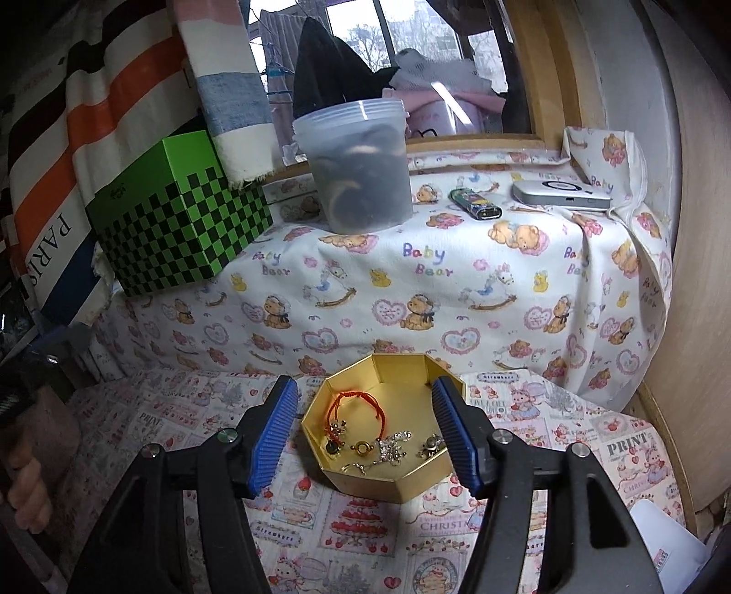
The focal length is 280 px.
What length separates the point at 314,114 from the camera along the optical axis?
168mm

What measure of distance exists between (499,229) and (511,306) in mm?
65

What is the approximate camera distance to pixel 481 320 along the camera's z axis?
22.5cm

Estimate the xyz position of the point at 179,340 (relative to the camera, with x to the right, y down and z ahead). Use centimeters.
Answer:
(-24.6, 4.3, 31.0)

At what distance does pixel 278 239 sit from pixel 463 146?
9.14 inches

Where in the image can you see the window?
(411, 55)

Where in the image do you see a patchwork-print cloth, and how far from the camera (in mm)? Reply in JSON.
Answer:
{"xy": [365, 526], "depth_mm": 151}

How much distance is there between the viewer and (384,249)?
0.202m

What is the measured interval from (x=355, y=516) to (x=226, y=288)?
22.8cm

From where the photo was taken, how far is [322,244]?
0.215 meters

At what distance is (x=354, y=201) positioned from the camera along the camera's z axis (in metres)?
0.205

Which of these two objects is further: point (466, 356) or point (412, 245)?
point (466, 356)

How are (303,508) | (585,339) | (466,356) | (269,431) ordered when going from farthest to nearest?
(466,356), (585,339), (303,508), (269,431)

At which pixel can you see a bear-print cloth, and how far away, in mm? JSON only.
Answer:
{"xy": [457, 292], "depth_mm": 210}

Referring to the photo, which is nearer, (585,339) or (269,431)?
(269,431)

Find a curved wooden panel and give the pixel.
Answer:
(700, 320)

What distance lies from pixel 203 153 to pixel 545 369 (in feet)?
1.279

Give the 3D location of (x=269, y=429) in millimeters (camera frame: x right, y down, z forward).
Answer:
(-31, 39, 81)

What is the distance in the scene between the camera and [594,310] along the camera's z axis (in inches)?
6.89

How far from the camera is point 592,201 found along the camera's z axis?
0.176 metres

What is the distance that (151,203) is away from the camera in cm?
17.9
